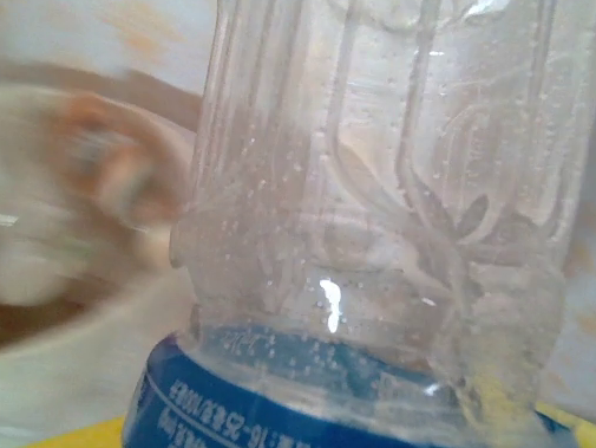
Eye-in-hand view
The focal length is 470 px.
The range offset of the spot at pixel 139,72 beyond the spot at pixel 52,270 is 4 inches.
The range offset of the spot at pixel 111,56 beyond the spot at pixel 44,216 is 4 inches.
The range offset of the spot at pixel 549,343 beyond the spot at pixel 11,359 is 11 inches.
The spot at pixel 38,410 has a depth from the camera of 9 inches.
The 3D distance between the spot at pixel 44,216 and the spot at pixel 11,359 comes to 5 inches.
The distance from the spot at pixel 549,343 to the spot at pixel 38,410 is 19 inches.
